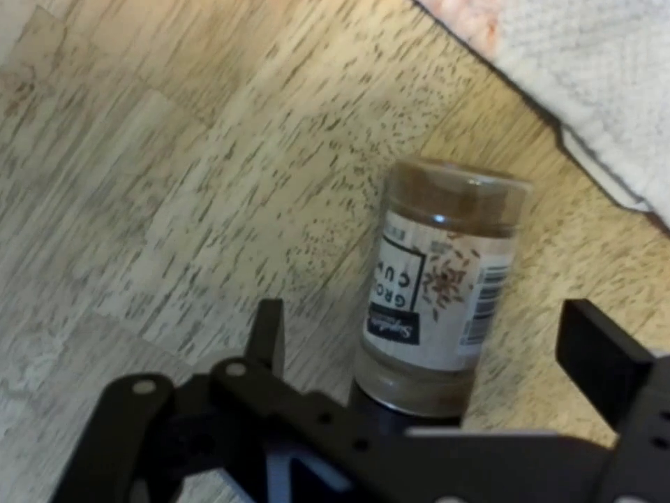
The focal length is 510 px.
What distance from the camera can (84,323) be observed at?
198 mm

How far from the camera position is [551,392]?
0.751 feet

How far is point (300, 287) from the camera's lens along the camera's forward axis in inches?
7.95

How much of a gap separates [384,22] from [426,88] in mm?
27

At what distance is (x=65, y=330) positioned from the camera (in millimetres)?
198

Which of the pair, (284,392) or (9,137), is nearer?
(284,392)

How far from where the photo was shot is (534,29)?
178 millimetres

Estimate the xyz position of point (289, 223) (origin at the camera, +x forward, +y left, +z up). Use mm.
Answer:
(193, 17, 11)

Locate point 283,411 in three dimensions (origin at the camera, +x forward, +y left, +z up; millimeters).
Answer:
(92, 9, -29)

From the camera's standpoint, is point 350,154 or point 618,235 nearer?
point 350,154

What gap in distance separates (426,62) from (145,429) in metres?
0.15

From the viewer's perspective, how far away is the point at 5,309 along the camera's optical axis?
0.633 feet

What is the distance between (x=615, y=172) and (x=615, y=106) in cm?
2.5

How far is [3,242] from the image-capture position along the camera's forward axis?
0.18 meters

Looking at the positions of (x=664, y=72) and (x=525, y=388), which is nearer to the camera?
(x=664, y=72)

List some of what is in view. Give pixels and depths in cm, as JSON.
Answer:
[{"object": "spice jar", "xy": [446, 279], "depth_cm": 16.7}]

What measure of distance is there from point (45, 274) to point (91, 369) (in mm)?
43

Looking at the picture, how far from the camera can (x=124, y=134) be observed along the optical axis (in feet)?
0.58
